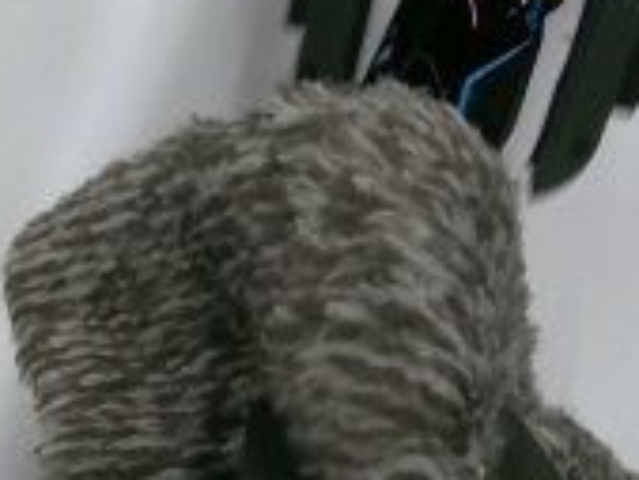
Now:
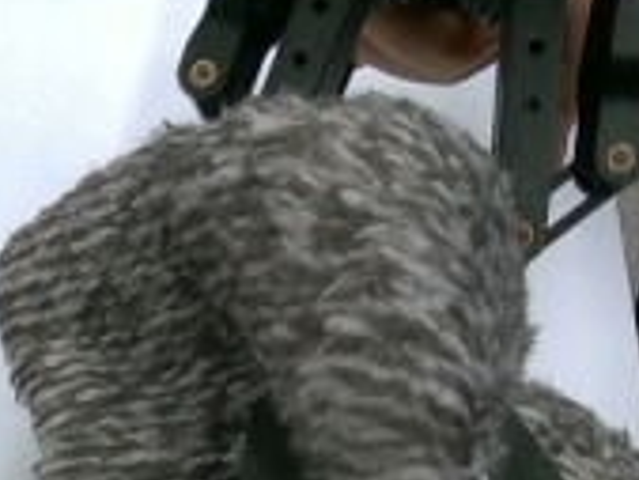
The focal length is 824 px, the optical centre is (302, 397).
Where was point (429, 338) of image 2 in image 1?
moved
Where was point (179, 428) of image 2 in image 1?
moved
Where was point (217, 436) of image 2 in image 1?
moved
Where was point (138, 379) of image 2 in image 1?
moved
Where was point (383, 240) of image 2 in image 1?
moved
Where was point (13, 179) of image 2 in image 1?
out of view
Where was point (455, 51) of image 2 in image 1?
out of view
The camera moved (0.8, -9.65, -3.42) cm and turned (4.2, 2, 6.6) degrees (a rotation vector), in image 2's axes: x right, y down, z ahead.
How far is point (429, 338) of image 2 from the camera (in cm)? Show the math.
Same point in image 1: it moved, so can't triangulate
Depth ≈ 7.9 cm
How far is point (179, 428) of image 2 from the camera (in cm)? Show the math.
Same point in image 1: it moved, so can't triangulate
Depth ≈ 9.8 cm
